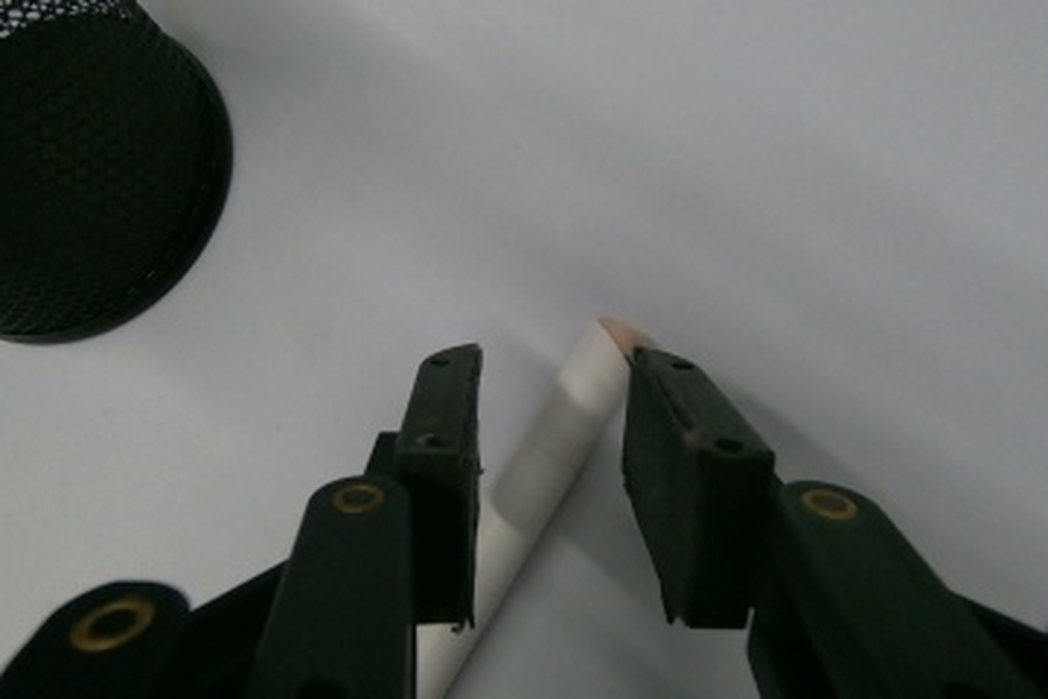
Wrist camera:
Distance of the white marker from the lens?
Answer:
approximately 11.9 centimeters
